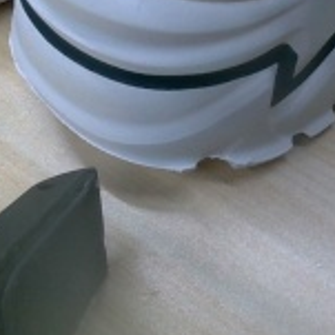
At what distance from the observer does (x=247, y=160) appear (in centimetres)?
10.4

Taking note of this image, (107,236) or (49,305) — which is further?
(107,236)

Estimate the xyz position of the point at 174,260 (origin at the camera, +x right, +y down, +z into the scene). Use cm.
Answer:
(0.2, 2.0, 10.4)

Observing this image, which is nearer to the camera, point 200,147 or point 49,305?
point 49,305

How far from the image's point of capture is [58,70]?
99 mm

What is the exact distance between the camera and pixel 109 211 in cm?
11.2

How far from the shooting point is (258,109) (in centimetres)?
9.5

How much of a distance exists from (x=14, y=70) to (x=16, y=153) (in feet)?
0.086

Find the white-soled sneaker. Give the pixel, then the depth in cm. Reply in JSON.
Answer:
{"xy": [236, 65], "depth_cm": 8.7}

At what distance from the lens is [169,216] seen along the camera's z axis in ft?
0.357

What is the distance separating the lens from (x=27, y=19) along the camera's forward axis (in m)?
0.101

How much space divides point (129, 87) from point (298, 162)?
4.3cm

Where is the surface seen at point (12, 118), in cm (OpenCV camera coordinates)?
(-3.7, -1.2, 12.9)

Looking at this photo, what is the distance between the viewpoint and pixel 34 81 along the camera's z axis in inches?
4.26

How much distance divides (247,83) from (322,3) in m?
0.020

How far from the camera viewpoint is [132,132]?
97 millimetres

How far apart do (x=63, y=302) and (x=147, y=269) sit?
0.092ft
